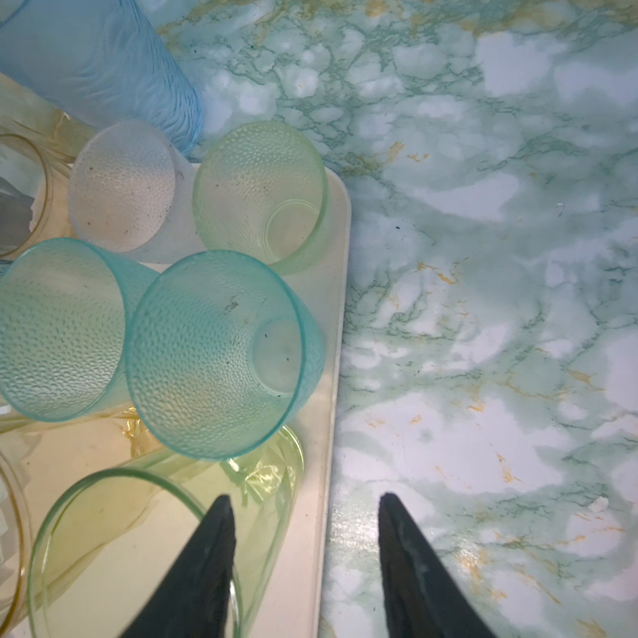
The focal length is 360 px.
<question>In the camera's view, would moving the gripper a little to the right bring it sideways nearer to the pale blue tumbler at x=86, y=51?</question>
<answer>no</answer>
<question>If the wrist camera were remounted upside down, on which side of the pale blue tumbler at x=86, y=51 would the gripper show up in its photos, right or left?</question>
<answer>left</answer>
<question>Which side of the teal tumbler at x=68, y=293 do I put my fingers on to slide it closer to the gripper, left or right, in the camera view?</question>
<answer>left</answer>
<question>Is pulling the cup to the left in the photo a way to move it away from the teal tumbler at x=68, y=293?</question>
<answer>no</answer>
